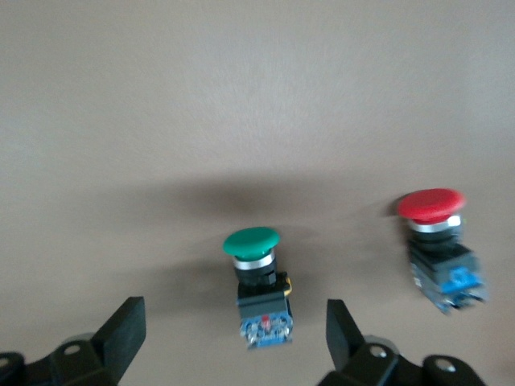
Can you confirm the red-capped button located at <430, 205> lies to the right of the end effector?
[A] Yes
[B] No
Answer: [A]
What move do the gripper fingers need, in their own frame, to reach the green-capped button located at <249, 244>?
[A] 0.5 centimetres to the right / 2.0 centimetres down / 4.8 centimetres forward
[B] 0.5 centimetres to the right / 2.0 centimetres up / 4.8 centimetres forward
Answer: [B]
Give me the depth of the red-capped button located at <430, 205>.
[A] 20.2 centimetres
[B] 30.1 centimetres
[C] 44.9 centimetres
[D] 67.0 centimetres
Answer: [A]
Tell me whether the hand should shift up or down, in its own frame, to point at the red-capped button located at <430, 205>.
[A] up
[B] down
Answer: [A]
